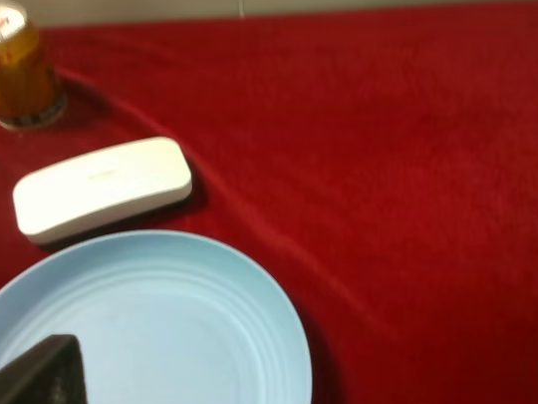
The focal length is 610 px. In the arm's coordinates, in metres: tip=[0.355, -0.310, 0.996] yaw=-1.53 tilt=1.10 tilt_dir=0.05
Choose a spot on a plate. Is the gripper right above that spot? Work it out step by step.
Plate: at (154, 347)
Spot straight below the gripper: below the image
Offset right in the image ≈ -0.092 m
Offset up in the image ≈ 0.142 m
Image right, in the arm's axes = (cos(yaw), sin(yaw)) = (cos(-1.53), sin(-1.53)) = (0.041, -0.999)
Image up, in the arm's axes = (-sin(yaw), cos(yaw)) = (0.999, 0.041)
Move = offset right × image right + offset up × image up = -0.092 × (0.041, -0.999) + 0.142 × (0.999, 0.041) = (0.138, 0.098) m
New position = tip + move = (0.355, -0.310) + (0.138, 0.098) = (0.493, -0.212) m
Distance to move = √(0.138² + 0.098²) = 0.169 m
Lined up (within 0.02 m)? 0.169 ≥ 0.02, so no
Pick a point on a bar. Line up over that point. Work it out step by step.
Bar: at (102, 190)
Spot straight below the gripper: below the image
Offset right in the image ≈ -0.140 m
Offset up in the image ≈ 0.256 m
Image right, in the arm's axes = (cos(yaw), sin(yaw)) = (cos(-1.53), sin(-1.53)) = (0.041, -0.999)
Image up, in the arm's axes = (-sin(yaw), cos(yaw)) = (0.999, 0.041)
Move = offset right × image right + offset up × image up = -0.140 × (0.041, -0.999) + 0.256 × (0.999, 0.041) = (0.250, 0.150) m
New position = tip + move = (0.355, -0.310) + (0.250, 0.150) = (0.605, -0.160) m
Distance to move = √(0.250² + 0.150²) = 0.292 m
Lined up to begin with (within 0.02 m)? 0.292 ≥ 0.02, so no
